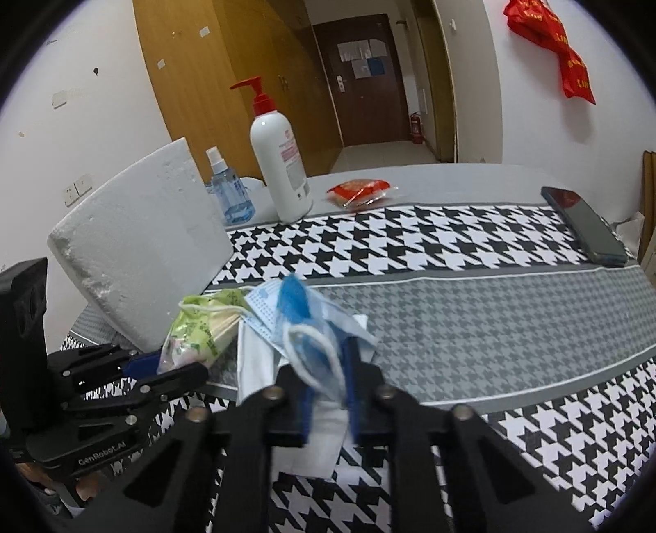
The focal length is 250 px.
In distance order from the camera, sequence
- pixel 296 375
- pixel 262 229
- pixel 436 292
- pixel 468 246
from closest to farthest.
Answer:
pixel 296 375 < pixel 436 292 < pixel 468 246 < pixel 262 229

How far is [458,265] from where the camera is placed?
201 millimetres

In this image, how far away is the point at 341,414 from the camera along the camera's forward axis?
5.19 inches

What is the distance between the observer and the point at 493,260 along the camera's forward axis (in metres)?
0.194

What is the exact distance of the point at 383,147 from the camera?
3079 mm

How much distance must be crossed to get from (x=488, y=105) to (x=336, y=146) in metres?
2.445

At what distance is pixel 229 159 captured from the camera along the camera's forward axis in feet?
4.251

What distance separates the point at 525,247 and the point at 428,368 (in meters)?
0.170

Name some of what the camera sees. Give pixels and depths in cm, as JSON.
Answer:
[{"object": "white cloth", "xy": [253, 357], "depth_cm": 15.4}, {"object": "blue face mask", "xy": [304, 315], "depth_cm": 10.3}, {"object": "green tissue pack", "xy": [197, 332], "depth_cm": 15.3}]

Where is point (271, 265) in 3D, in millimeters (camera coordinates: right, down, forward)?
(-61, -15, 266)

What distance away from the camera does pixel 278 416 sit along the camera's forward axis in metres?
0.072

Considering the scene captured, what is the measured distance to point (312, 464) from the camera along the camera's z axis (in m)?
0.109

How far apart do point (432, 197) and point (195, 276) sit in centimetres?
30.3

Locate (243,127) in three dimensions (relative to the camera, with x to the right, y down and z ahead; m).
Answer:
(-0.469, -0.833, 1.144)

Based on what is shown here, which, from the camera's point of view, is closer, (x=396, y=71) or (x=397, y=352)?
(x=397, y=352)

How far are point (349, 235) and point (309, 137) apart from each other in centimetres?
215.3

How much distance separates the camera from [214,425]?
0.066 metres

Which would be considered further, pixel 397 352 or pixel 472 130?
pixel 472 130
